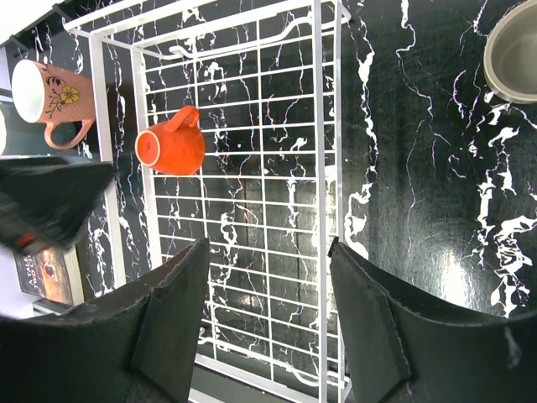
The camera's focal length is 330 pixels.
Query: Taking the point where the gripper's fingers meet when closed as the origin, give the x, y, z location of the salmon mug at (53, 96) in inches along the camera axes, x forward, y right, z up.
Result: (11.1, -11.4, 6.5)
